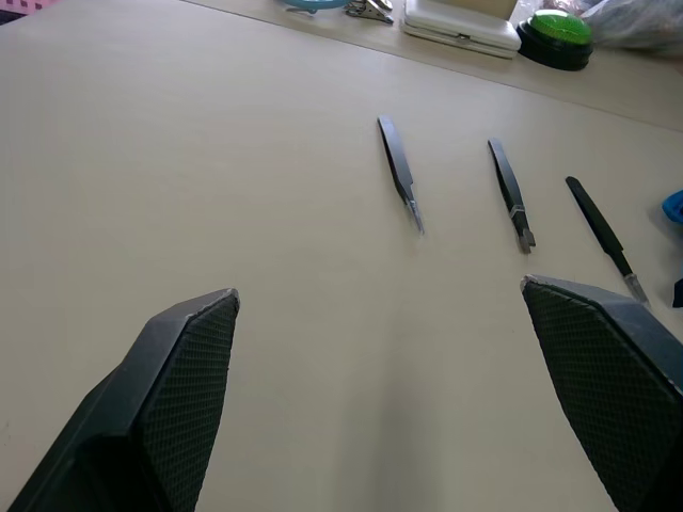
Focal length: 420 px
Estimate depth: the surface at (459, 40). Tell me briefly.
Answer:
About 408 mm from the camera.
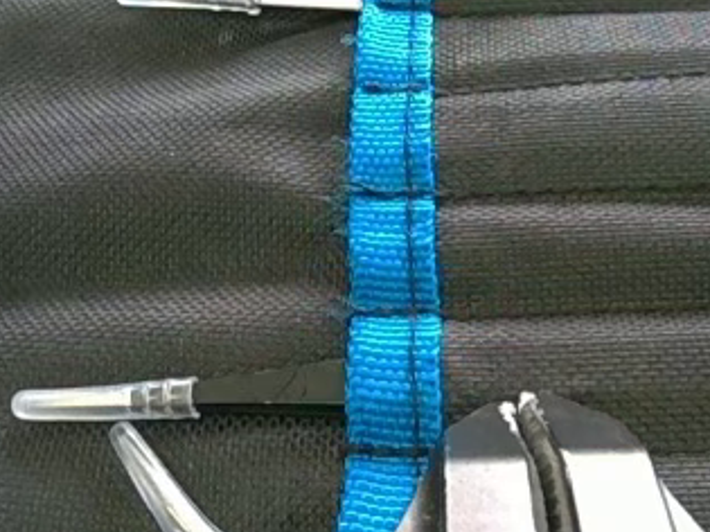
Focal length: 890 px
Estimate depth: the surface at (334, 366). Tell me briefly.
Answer:
About 107 mm from the camera.
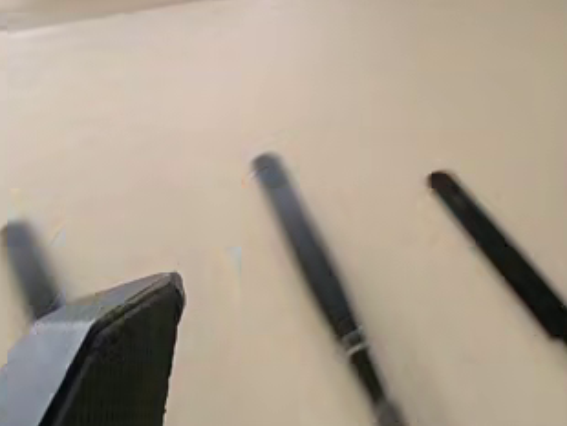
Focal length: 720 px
Estimate depth: the surface at (341, 258). Tell me briefly.
Answer:
About 221 mm from the camera.
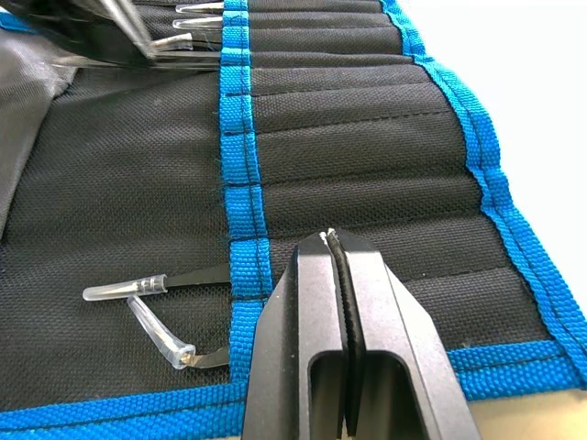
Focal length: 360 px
Estimate depth: the surface at (160, 164). Tell me briefly.
Answer:
About 124 mm from the camera.
